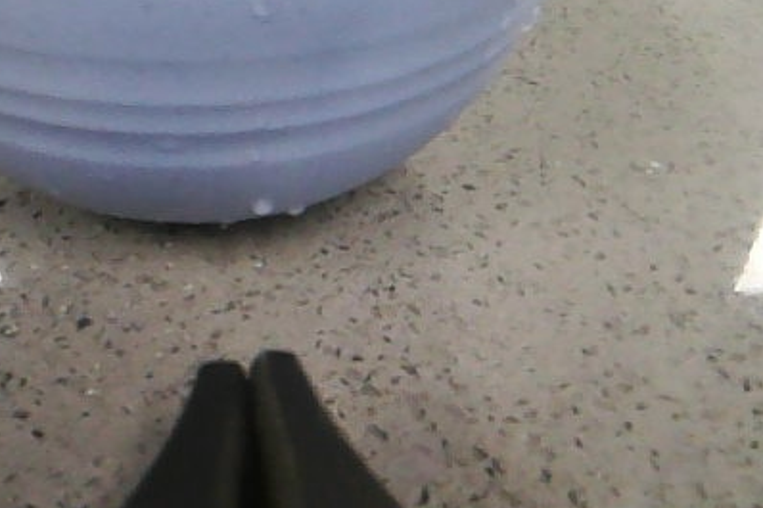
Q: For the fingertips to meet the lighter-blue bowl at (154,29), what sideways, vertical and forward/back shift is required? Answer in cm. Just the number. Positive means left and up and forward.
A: [+1.3, +4.5, +2.4]
